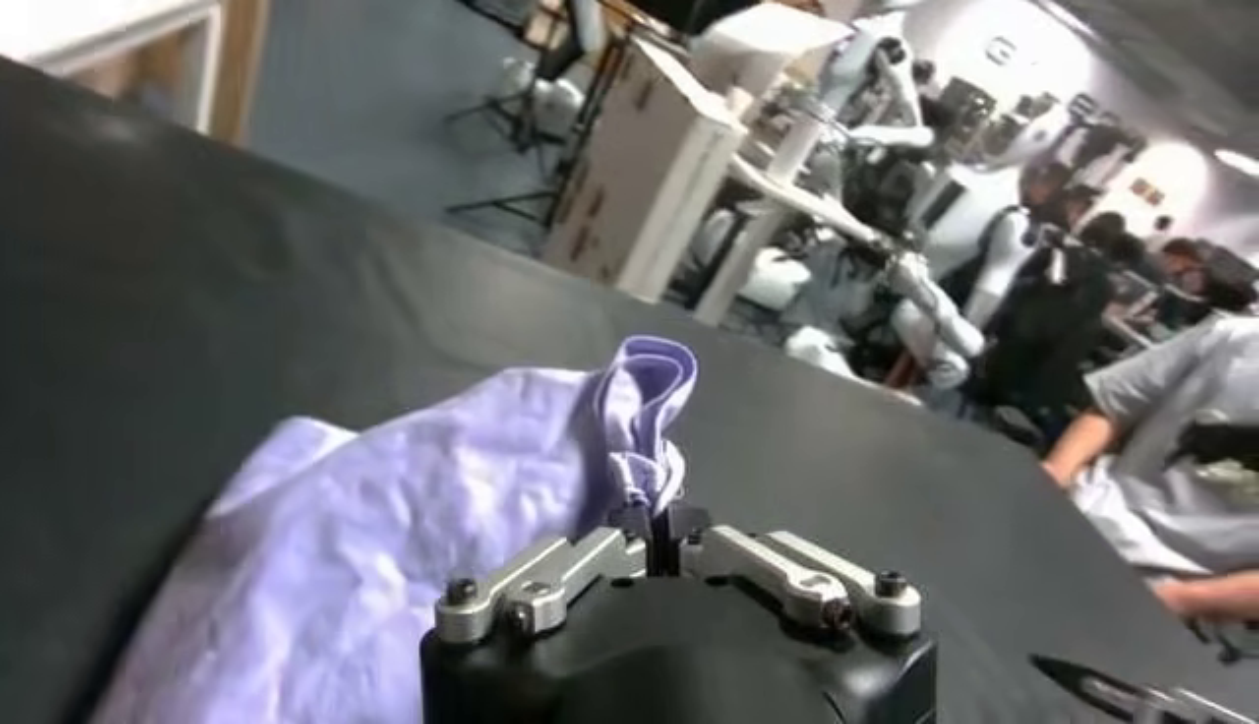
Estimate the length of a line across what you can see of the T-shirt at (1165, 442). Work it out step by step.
Real size ≈ 46.1 cm
Edges: (1165, 343), (1165, 571)
Apparent size = 571 − 343 = 228 px
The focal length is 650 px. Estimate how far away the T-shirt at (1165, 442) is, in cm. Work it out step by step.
Distance = focal length × real size / apparent size = 650 × 46.1 / 228 = 131.4 cm
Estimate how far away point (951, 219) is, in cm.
200.0
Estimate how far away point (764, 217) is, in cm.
160.8
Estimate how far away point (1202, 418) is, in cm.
121.0
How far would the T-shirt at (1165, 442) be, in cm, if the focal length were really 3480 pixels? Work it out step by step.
Distance = focal length × real size / apparent size = 3480 × 46.1 / 228 = 703.6 cm
